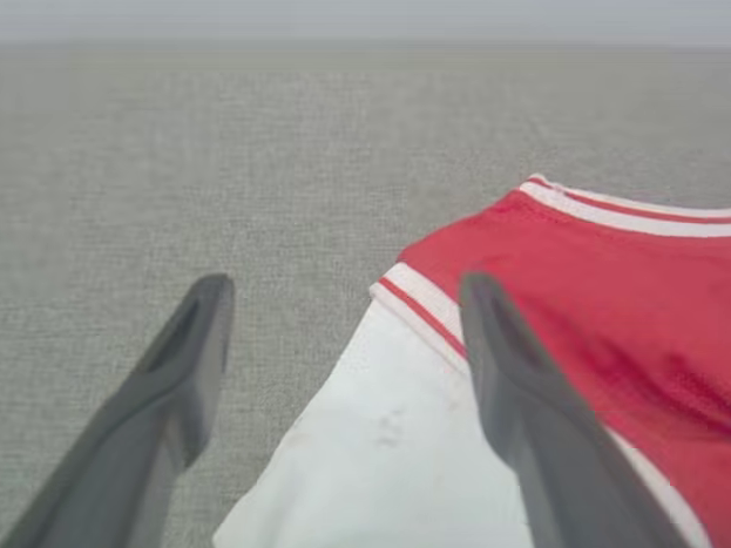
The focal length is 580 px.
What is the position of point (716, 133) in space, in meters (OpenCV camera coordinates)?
(0.203, -0.082, 0.327)

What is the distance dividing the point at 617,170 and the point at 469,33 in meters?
0.33

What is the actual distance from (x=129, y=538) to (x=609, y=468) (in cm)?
5.6

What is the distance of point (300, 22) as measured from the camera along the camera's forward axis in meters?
0.56

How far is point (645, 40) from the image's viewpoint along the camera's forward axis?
0.58 meters

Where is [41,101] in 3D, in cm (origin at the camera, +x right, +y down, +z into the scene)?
(-19.3, -10.2, 33.4)

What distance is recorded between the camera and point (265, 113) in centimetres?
32.6

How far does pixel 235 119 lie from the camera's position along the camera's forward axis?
32.2 cm

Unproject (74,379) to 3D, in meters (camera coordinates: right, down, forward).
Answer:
(-0.108, 0.039, 0.213)

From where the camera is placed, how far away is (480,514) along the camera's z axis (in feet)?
0.60

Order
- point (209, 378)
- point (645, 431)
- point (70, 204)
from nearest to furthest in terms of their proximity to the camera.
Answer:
point (209, 378) < point (645, 431) < point (70, 204)

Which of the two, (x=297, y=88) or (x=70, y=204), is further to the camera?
(x=297, y=88)

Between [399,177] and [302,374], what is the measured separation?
120 mm

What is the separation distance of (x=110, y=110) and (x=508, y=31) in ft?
1.35

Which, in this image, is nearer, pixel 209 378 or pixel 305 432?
pixel 209 378

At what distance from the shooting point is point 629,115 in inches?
13.21

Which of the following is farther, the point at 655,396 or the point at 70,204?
the point at 70,204

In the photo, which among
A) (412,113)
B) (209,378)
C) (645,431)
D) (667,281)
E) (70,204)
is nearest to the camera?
(209,378)

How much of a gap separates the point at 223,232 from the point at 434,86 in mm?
170

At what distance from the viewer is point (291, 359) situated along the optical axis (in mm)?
220

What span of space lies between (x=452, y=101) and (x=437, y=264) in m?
0.14

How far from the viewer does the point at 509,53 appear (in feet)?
1.26

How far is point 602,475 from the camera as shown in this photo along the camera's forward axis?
67 mm
